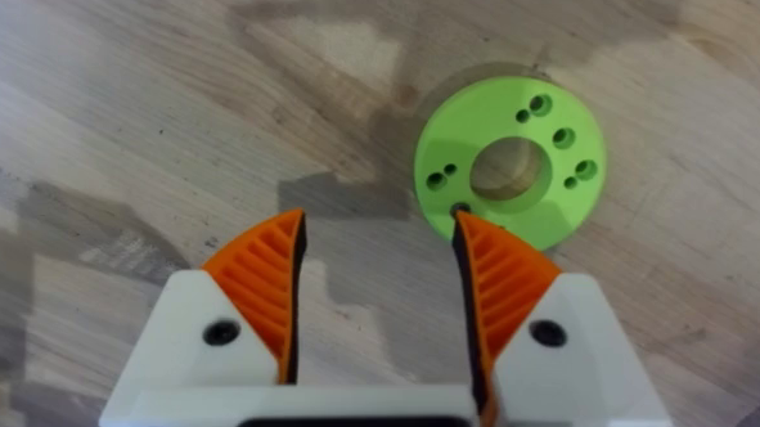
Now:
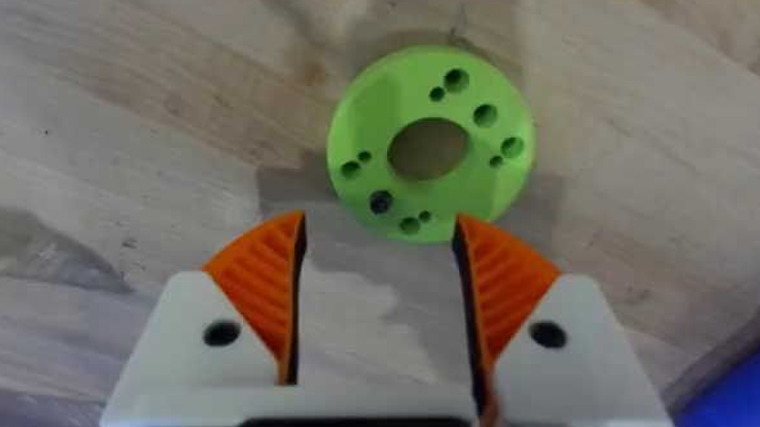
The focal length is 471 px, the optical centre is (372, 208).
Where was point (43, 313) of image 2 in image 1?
[114, 308]
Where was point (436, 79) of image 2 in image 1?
[523, 102]
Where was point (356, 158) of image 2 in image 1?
[442, 170]
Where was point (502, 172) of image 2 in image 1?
[574, 194]
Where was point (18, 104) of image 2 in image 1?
[142, 105]
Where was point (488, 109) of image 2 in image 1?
[566, 134]
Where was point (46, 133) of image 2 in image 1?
[160, 132]
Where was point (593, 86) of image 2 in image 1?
[657, 123]
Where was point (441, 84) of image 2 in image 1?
[527, 107]
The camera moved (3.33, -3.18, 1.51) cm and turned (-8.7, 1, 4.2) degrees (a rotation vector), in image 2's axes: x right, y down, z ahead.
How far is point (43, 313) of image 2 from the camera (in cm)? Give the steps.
Same point in image 1: (114, 308)
Lens distortion: small
Without the rotation = (114, 308) rotated by (8.7, -1, -4.2) degrees = (115, 254)
Shift in x = 115 − 43 = 72 px
Pixels from centre = 115 − 372 = -257 px
Depth = (focal length × move right − pixels from centre × move ahead) / shift = (471 × 3.33 − (-257) × 1.51) / 72 = (1568.43 − (-388.07)) / 72 = 1956.5 / 72 = 27.2 cm
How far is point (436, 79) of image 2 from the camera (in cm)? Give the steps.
Same point in image 1: (523, 102)
Lens distortion: small
Without the rotation = (523, 102) rotated by (8.7, -1, -4.2) degrees = (510, 13)
Shift in x = 510 − 436 = 74 px
Pixels from centre = 510 − 372 = 138 px
Depth = (focal length × move right − pixels from centre × move ahead) / shift = (471 × 3.33 − 138 × 1.51) / 74 = (1568.43 − 208.38) / 74 = 1360.05 / 74 = 18.4 cm
